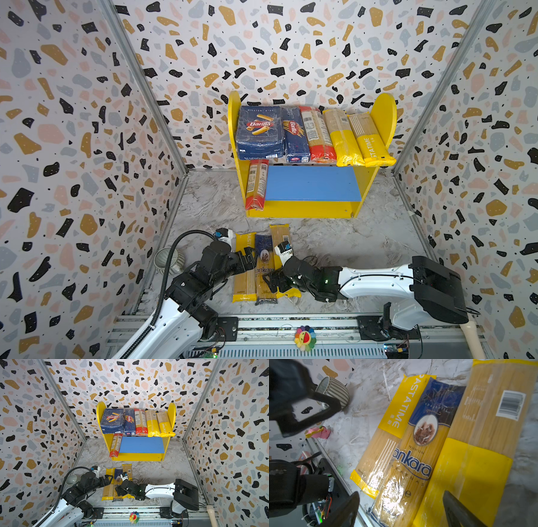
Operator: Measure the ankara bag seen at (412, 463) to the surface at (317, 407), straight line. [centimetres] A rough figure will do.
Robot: 50 cm
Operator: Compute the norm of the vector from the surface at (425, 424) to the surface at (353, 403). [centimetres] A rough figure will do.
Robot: 29 cm
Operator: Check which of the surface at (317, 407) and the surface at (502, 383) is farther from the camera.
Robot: the surface at (317, 407)
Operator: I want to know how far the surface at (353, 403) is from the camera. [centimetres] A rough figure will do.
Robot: 34 cm
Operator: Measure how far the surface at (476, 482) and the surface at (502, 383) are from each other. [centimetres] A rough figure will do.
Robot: 14 cm
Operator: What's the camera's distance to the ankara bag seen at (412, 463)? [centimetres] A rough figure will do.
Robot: 16 cm
